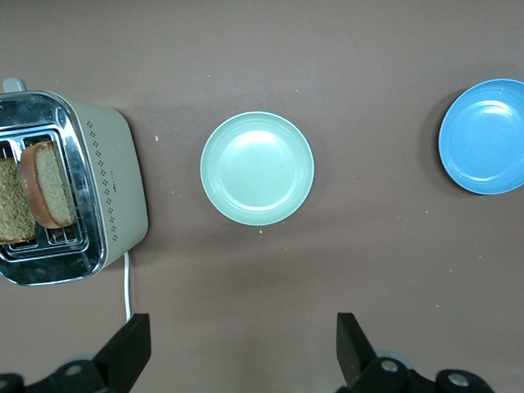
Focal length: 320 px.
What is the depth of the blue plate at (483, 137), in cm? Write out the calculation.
True size ≈ 19.4 cm
Opposite edges: (481, 83), (481, 194)
Apparent size = 194 − 83 = 111 px
Distance = focal length × true size ÷ apparent size = 320 × 19.4 ÷ 111 = 55.9 cm
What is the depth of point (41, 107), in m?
0.383
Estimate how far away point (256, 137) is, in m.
0.562
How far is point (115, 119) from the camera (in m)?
0.508
